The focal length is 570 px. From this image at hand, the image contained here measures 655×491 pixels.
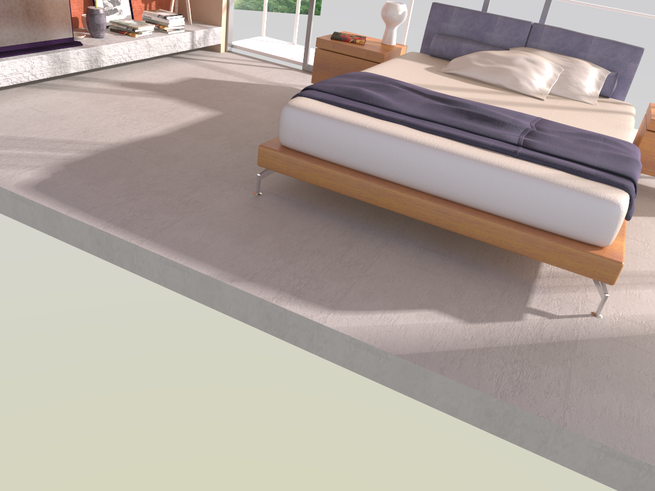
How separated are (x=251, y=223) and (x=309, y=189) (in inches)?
23.7

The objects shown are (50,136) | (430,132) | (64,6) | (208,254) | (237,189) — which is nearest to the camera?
(208,254)

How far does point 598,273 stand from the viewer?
2.64m

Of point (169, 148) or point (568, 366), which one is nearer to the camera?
point (568, 366)

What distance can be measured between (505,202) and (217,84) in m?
3.31

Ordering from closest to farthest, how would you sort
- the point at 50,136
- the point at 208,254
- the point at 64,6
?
the point at 208,254, the point at 50,136, the point at 64,6

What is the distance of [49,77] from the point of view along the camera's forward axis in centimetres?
470

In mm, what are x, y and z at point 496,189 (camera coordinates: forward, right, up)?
(2735, 816, 270)

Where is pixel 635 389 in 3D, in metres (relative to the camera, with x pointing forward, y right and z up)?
(2.31, 1.25, -0.59)

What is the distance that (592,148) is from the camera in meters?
3.02

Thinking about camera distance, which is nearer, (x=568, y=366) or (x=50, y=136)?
(x=568, y=366)

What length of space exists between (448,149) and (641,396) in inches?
54.2

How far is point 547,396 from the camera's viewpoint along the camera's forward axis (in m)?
2.20

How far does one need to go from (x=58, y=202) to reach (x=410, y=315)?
1.91 m

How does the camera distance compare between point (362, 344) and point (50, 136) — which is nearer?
point (362, 344)

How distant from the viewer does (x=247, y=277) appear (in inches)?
103

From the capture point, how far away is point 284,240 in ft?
9.68

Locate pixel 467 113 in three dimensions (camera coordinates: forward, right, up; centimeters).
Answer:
(320, 79, 74)

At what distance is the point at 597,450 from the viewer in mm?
2044

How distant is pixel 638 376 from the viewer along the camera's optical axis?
238 cm

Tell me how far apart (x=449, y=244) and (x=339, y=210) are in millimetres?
663

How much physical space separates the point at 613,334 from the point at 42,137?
3498 millimetres

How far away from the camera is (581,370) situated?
2364mm
